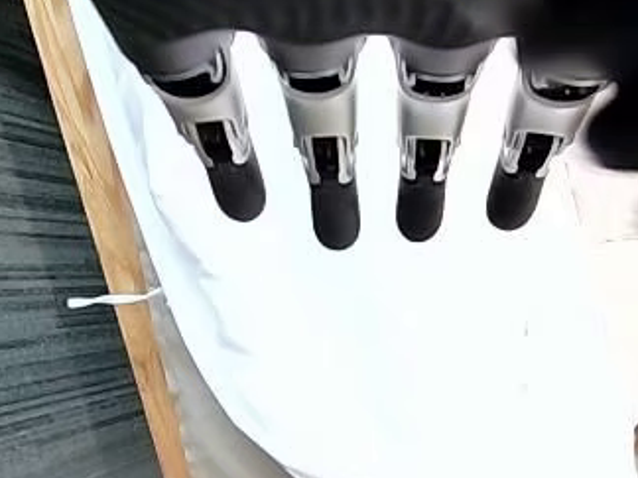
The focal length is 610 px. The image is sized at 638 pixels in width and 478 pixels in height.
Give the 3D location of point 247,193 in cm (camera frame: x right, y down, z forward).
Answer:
(-1.7, -1.1, 15.8)

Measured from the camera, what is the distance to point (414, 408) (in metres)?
0.394

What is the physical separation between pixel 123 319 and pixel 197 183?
197 mm

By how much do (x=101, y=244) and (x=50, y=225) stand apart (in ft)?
1.150

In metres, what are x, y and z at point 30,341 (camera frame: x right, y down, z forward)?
(-0.350, 0.128, 0.774)

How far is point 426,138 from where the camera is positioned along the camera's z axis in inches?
5.79

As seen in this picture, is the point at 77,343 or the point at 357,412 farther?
the point at 77,343

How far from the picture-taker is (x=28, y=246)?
31.94 inches

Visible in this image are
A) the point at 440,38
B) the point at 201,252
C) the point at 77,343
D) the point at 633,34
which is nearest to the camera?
the point at 633,34

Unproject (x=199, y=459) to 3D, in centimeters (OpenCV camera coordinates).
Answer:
(-10.4, 19.2, 52.4)

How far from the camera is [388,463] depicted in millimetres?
384

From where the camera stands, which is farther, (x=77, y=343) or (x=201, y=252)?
(x=77, y=343)

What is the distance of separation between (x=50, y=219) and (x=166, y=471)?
43.9cm

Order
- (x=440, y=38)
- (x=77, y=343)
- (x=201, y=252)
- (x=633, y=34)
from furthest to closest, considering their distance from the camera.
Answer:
(x=77, y=343), (x=201, y=252), (x=440, y=38), (x=633, y=34)

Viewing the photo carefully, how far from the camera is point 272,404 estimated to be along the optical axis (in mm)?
393

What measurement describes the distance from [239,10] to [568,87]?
6.8 cm

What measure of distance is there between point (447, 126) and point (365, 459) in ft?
0.972

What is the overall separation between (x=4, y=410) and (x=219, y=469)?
0.343 m

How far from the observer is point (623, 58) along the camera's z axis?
0.061m

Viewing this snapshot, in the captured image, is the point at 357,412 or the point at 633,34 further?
the point at 357,412

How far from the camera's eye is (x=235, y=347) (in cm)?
39.7

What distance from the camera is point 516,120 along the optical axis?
136 mm

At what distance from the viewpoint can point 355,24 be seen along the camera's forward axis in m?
0.078
